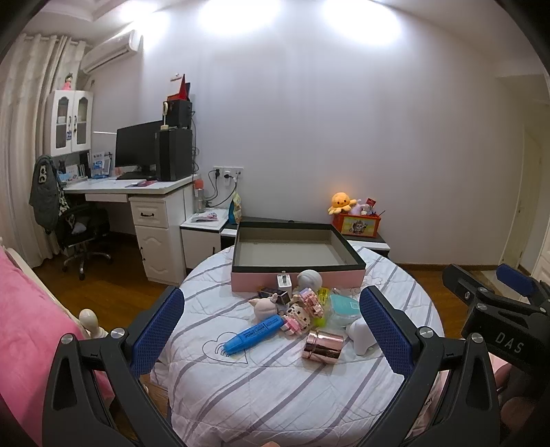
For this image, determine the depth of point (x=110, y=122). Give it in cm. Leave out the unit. 150
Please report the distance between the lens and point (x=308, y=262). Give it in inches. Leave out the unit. 20
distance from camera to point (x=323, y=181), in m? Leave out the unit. 1.55
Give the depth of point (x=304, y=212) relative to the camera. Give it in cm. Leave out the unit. 165
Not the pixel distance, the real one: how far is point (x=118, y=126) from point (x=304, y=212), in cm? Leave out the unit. 196
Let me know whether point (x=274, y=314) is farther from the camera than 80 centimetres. no
